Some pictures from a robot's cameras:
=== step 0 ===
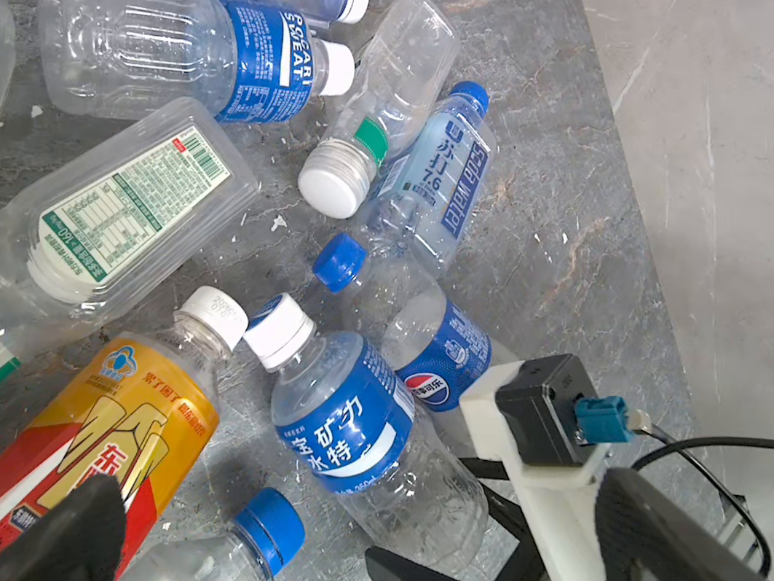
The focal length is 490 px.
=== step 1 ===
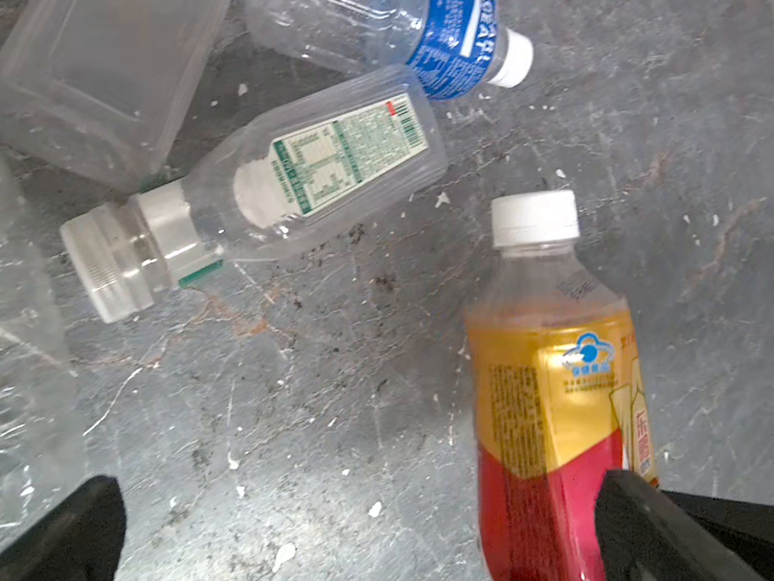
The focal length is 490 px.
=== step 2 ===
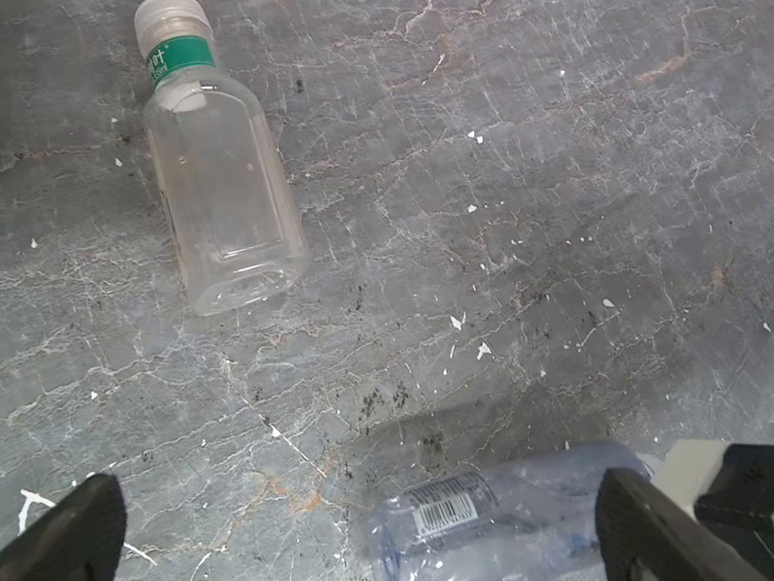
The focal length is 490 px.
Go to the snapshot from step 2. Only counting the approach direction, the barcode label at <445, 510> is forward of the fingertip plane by 95 millimeters.
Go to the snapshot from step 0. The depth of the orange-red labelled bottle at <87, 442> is 171 millimeters.
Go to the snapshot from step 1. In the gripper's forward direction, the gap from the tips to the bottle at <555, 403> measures 55 millimeters.
